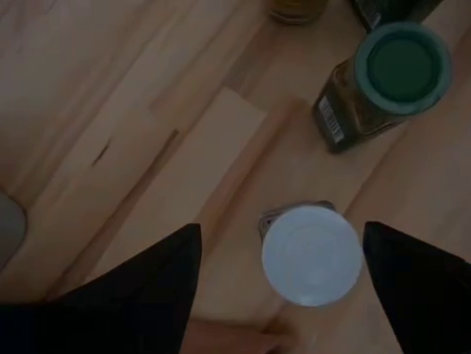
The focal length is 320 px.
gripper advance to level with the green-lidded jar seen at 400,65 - 6 cm
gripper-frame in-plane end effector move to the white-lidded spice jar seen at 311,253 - 1 cm right, 2 cm down
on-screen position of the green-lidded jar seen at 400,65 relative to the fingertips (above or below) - above
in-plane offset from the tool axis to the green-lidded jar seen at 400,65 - 6 cm right, 6 cm up
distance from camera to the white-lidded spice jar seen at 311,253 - 14 cm
